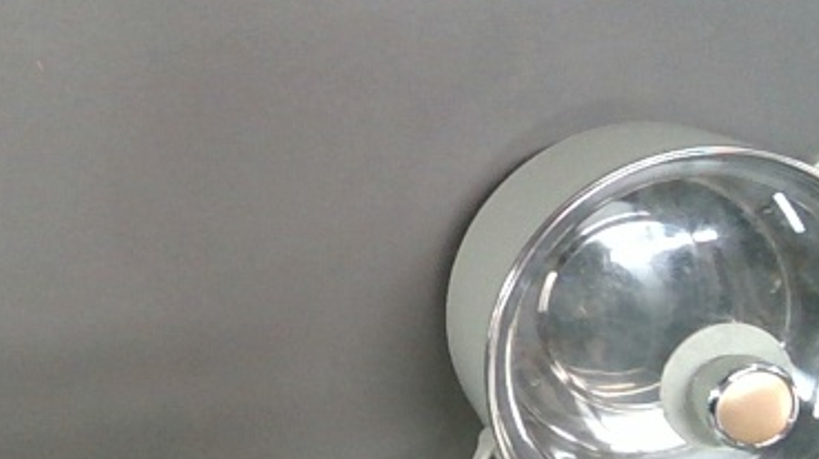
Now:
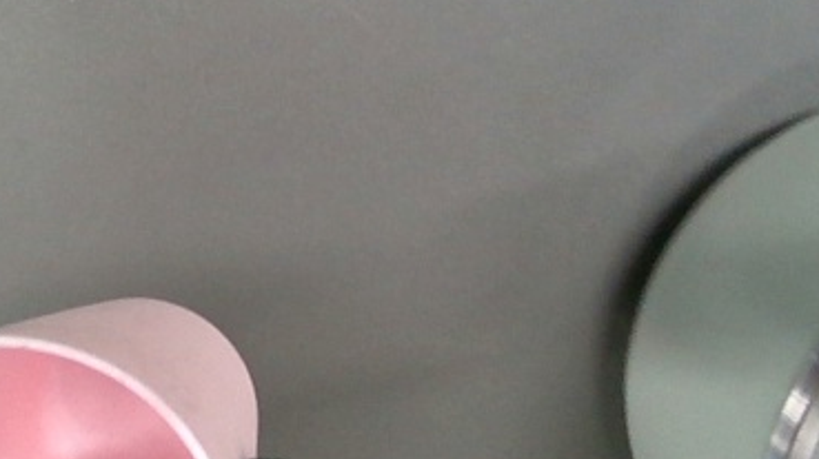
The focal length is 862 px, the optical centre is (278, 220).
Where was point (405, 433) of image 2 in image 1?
[302, 307]
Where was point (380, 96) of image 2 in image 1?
[317, 84]
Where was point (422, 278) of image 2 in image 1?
[328, 205]
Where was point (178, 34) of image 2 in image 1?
[197, 25]
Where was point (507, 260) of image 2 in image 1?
[382, 201]
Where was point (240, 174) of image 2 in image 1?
[222, 119]
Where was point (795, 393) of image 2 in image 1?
[510, 269]
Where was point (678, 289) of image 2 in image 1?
[479, 227]
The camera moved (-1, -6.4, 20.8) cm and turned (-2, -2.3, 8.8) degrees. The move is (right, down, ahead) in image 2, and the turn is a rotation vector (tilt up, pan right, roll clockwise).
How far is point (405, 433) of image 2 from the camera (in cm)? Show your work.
Match in image 1: (302, 307)
Lens distortion: small
With the camera's turn undone = (302, 307) rotated by (2, 2.3, -8.8) degrees = (347, 270)
Disparity in y = 270 − 433 = -163 px
Pixels from centre = 270 − 220 = 50 px
Depth = (focal length × move down − pixels from centre × move ahead) / disparity = (862 × (-6.4) − 50 × 20.8) / (-163) = (-5516.8 − 1040) / (-163) = -6556.8 / (-163) = 40.2 cm
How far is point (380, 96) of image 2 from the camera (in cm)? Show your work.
Match in image 1: (317, 84)
Lens distortion: small
With the camera's turn undone = (317, 84) rotated by (2, 2.3, -8.8) degrees = (328, 46)
Disparity in x = 328 − 380 = -52 px
Pixels from centre = 328 − 278 = 50 px
Depth = (focal length × move right − pixels from centre × move ahead) / disparity = (862 × (-1) − 50 × 20.8) / (-52) = (-862 − 1040) / (-52) = -1902 / (-52) = 36.6 cm
